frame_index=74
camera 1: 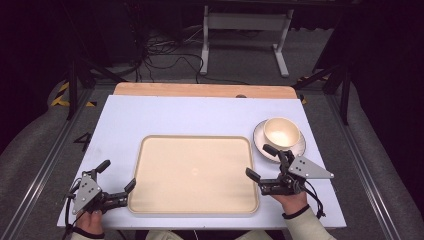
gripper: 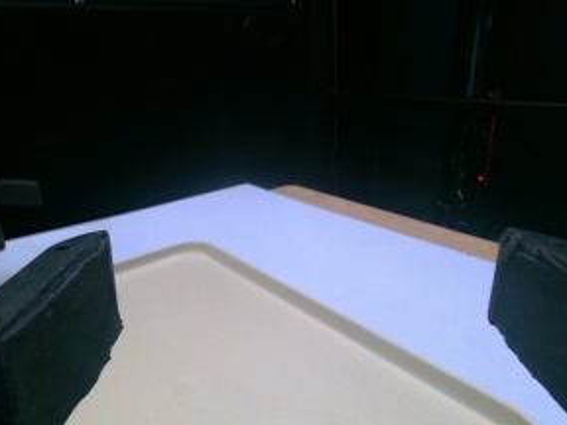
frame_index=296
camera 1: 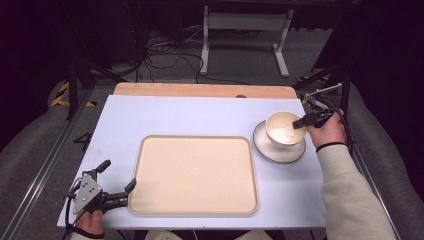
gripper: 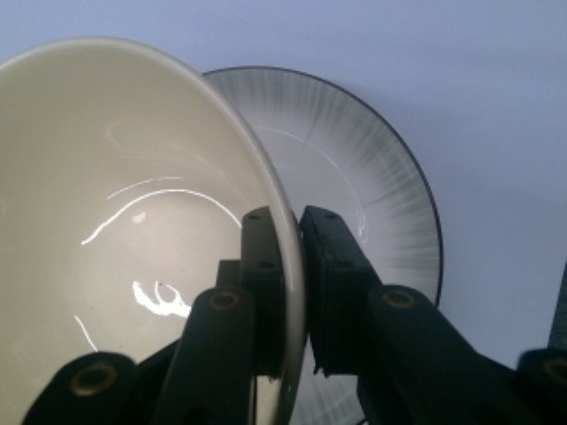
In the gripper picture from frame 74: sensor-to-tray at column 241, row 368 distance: 0.30 metres
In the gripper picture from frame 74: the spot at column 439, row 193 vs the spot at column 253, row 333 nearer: The spot at column 253, row 333
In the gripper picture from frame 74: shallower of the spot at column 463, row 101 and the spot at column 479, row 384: The spot at column 479, row 384
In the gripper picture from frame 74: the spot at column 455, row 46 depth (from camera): 1.47 metres
